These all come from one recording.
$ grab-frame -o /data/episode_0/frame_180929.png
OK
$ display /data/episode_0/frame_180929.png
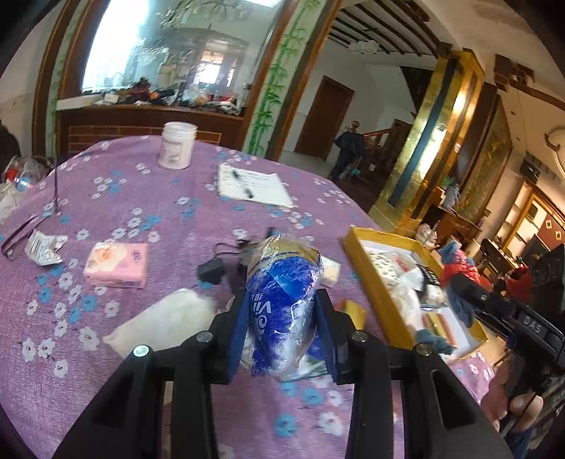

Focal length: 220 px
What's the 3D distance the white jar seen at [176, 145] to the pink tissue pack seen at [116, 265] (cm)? ~35.9 cm.
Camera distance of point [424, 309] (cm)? ~32.1 cm.
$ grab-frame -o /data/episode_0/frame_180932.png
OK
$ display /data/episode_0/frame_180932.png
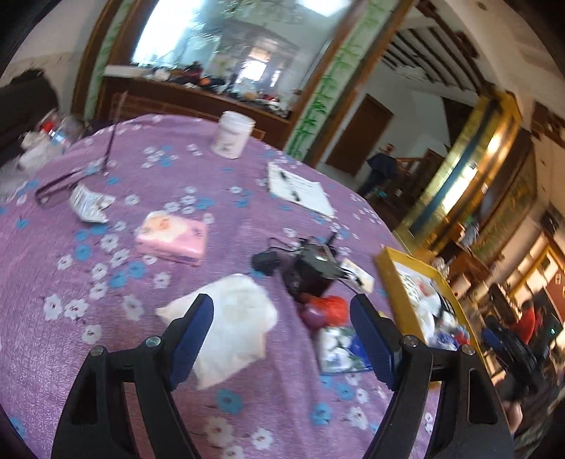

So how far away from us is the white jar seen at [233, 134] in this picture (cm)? ~47.0 cm.
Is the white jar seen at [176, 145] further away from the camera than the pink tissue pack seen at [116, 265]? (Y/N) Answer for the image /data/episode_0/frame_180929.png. Y.
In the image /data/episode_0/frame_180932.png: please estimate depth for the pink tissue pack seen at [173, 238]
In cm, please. ~20.8 cm.
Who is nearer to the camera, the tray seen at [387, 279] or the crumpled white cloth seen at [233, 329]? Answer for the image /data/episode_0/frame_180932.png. The crumpled white cloth.
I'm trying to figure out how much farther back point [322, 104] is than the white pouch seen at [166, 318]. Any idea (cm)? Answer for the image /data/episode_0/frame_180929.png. ~410.3 cm.
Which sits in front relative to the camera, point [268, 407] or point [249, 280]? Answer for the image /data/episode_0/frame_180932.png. Point [268, 407].
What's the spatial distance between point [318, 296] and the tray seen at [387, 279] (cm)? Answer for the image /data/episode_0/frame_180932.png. ~20.4 cm.
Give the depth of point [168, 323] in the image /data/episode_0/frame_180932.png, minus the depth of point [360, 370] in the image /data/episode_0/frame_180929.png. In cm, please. 9.0 cm.
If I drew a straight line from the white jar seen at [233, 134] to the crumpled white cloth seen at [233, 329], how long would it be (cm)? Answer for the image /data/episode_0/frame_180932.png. ~44.6 cm.
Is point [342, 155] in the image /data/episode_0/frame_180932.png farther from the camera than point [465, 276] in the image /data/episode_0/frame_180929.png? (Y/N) Y.
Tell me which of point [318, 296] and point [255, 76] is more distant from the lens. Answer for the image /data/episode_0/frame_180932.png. Point [255, 76].
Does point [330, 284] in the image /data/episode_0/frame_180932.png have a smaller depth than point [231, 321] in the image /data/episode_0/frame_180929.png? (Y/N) N.
